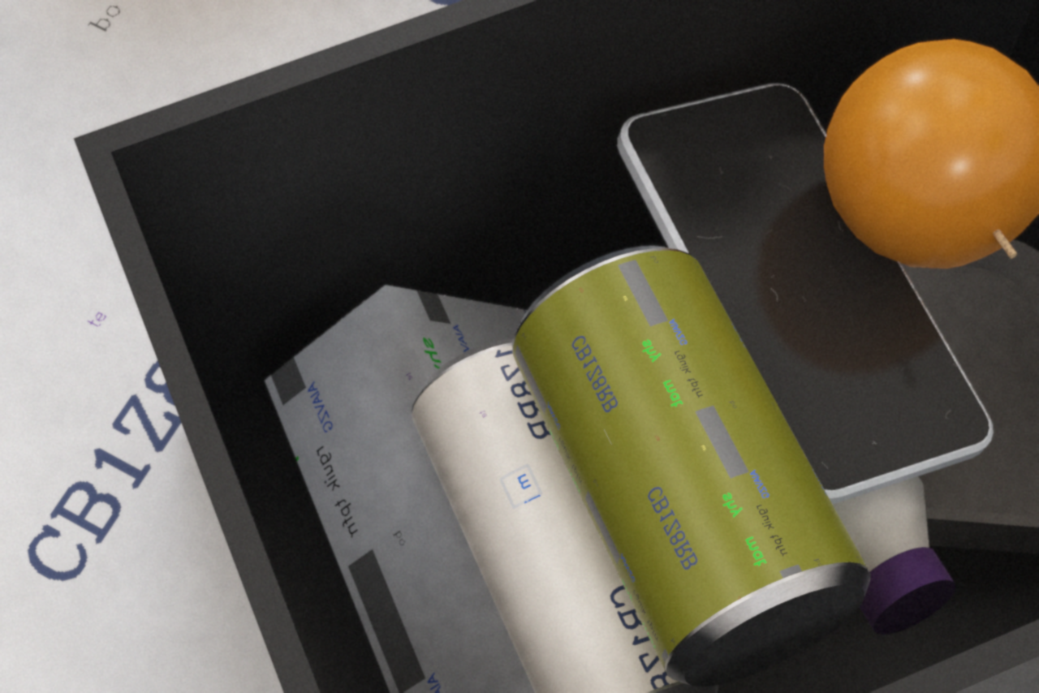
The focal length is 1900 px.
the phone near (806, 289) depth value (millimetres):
633
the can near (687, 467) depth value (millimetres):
543
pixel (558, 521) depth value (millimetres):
592
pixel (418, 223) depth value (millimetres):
713
